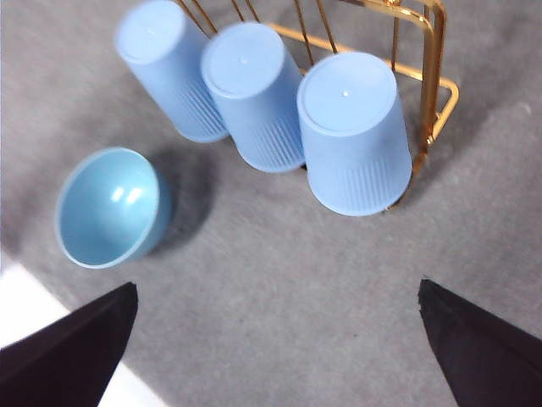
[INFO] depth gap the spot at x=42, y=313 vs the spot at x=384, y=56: 0.07 m
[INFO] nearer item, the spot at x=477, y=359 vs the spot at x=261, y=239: The spot at x=477, y=359
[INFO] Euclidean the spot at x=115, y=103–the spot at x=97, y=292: 0.23 m
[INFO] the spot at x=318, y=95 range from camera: 0.22 m
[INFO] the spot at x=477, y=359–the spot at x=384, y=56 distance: 0.33 m
